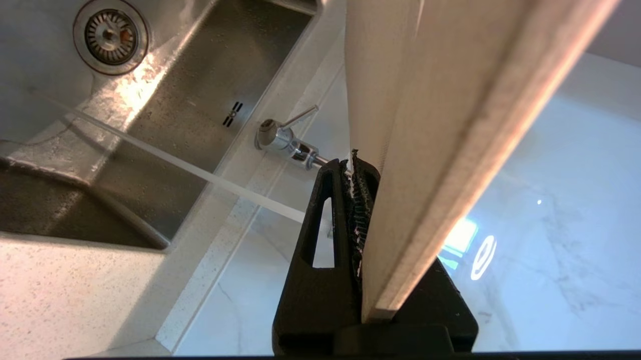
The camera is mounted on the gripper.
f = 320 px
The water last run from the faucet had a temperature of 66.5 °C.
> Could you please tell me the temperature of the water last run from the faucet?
The water last run from the faucet was at 66.5 °C.
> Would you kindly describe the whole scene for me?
A black gripper reaches in from the bottom of the view, with a long, pale beige object between its fingers. To the left is a metal sink with a round drain, set in a light speckled counter, and a shiny metal faucet stands beside it. Behind the counter is a glossy white surface with faint grey veining and bright reflections.
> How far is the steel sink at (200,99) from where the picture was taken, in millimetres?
around 579 mm
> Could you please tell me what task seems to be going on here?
The gripper seems to be holding or moving a flat, pale beige object.
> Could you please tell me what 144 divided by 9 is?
144 divided by 9 is 16.
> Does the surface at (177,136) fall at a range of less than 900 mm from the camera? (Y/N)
Y
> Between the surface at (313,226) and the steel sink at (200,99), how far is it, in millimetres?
around 551 mm
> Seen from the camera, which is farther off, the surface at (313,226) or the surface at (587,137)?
the surface at (587,137)
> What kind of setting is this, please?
A sink area with a speckled countertop
